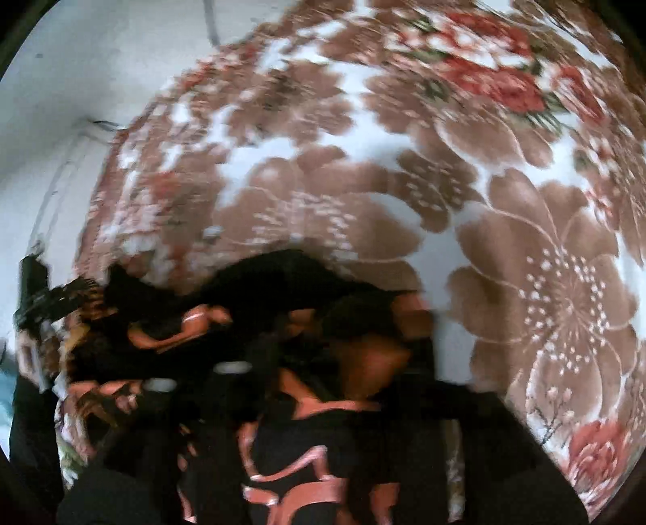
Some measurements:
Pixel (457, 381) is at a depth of 13.9 centimeters.
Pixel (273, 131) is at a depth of 28.8 centimeters.
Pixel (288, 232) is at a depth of 22.8 centimeters.
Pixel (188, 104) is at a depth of 43.0 centimeters.
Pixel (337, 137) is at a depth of 24.3 centimeters.
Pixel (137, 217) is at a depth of 37.3 centimeters.
